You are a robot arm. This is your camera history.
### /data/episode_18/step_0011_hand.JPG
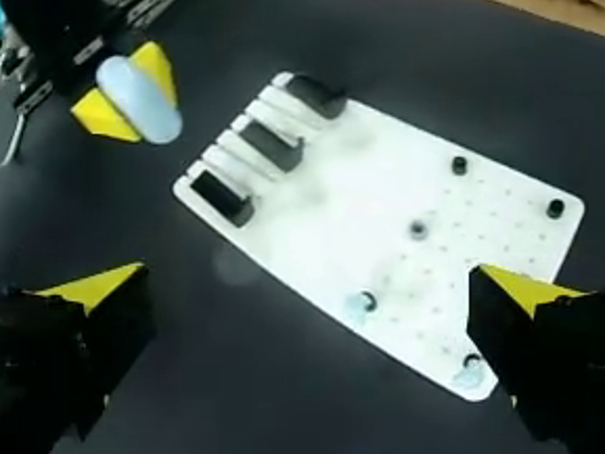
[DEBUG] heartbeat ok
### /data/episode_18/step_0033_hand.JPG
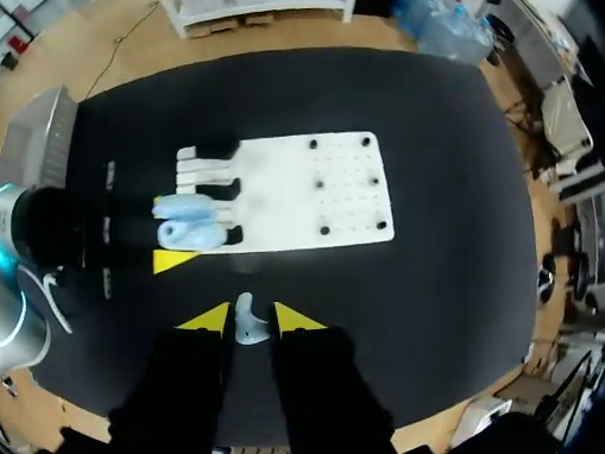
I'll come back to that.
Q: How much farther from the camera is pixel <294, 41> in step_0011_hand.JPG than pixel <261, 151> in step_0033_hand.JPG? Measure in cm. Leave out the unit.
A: 10.3
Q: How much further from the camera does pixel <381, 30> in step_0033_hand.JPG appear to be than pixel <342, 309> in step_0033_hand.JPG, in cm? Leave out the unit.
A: 95.3
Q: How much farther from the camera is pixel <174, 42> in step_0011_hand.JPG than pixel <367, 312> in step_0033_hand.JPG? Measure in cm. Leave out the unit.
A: 17.0
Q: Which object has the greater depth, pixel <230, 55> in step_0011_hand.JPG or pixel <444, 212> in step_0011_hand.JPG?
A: pixel <230, 55> in step_0011_hand.JPG
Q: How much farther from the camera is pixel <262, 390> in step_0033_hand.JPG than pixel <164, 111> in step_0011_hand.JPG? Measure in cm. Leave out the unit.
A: 8.4
